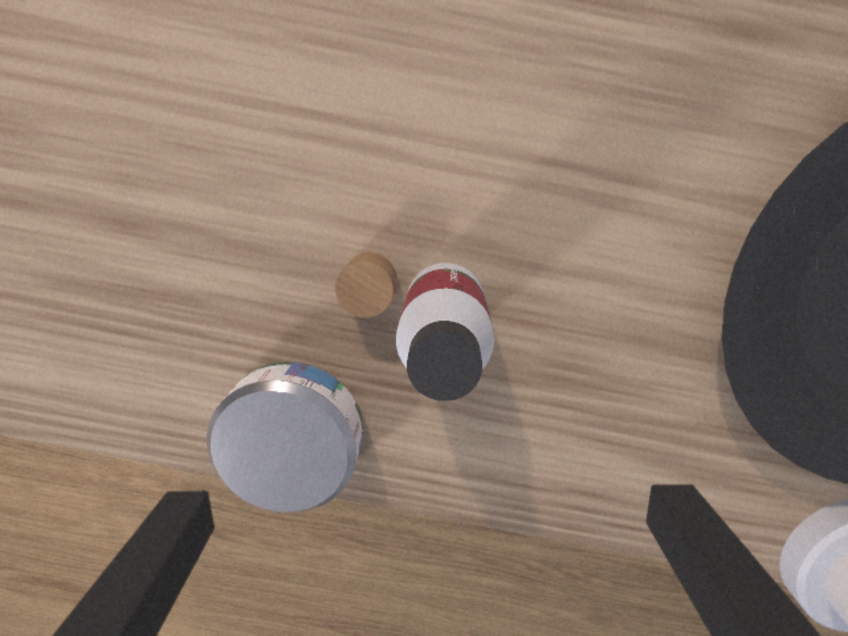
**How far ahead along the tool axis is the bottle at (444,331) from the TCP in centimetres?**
9.3

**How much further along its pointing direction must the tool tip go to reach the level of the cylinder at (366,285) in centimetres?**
16.6

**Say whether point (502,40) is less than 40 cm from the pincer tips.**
yes

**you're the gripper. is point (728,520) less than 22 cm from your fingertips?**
no

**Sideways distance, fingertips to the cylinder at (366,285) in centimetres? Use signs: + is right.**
-3.1

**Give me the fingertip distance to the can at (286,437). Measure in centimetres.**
18.9

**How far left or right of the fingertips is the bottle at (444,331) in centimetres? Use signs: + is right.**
0.7

